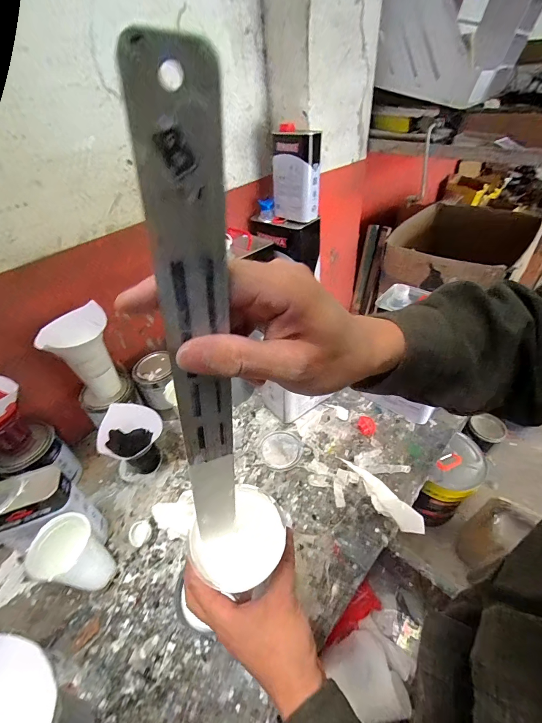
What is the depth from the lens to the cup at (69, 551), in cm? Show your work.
Edge pixels: (23, 563), (116, 563)
Real size across the line of sight ≈ 14.5 cm
Size in the image = 116 - 23 = 93 px
Focal length ≈ 320 px
Depth = focal length × real size / size in the image = 320 × 14.5 / 93 = 49.9 cm
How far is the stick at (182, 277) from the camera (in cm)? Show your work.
Edge pixels: (147, 25), (231, 525)
Real size across the line of sight ≈ 29.3 cm
Size in the image = √((231 - 147)² + (525 - 25)²) = 507 px
Depth = focal length × real size / size in the image = 320 × 29.3 / 507 = 18.5 cm
